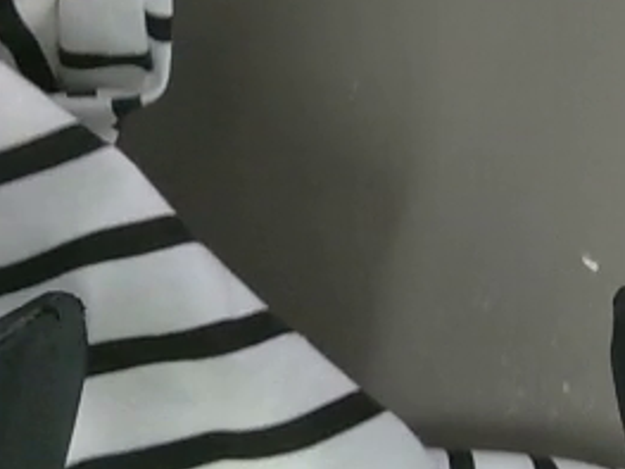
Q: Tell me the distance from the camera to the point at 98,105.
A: roughly 171 mm
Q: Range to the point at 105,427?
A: roughly 159 mm
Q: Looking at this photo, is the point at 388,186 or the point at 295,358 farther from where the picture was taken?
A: the point at 388,186
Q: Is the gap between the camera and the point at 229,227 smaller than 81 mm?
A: no
